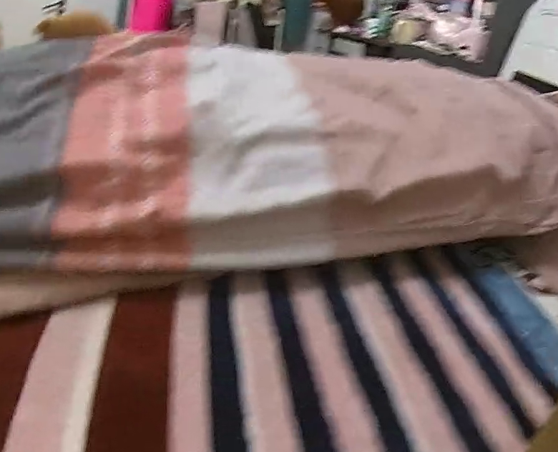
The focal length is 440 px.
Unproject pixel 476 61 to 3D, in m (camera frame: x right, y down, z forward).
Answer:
(0.653, -0.631, 1.398)

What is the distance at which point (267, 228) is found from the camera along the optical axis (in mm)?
495

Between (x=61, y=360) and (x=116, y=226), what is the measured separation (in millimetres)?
150

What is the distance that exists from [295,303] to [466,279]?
0.25m

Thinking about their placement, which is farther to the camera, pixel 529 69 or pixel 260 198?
pixel 529 69

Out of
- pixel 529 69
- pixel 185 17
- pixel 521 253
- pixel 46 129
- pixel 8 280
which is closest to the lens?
pixel 8 280

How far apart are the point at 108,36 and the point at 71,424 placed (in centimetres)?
50.8

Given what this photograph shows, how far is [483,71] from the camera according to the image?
4.556 feet

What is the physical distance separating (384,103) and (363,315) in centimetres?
30.5

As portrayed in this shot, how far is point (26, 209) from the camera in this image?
1.412 feet

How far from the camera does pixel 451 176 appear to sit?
520 mm

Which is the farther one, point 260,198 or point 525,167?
point 525,167

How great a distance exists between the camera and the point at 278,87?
1.900 feet

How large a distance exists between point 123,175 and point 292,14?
7.969 feet

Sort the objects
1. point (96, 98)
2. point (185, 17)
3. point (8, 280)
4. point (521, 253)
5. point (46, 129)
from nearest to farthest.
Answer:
point (8, 280) → point (46, 129) → point (96, 98) → point (521, 253) → point (185, 17)

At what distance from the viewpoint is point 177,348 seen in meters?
0.41

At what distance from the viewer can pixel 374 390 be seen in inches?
14.57

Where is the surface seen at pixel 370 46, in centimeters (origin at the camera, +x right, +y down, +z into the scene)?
(30.6, -71.1, 158.0)

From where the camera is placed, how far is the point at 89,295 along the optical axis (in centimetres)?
45.9

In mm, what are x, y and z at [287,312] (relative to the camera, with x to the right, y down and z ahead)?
(9, 94, 474)

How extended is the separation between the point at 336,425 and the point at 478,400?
14.6 centimetres

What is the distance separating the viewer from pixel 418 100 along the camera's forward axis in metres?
0.59
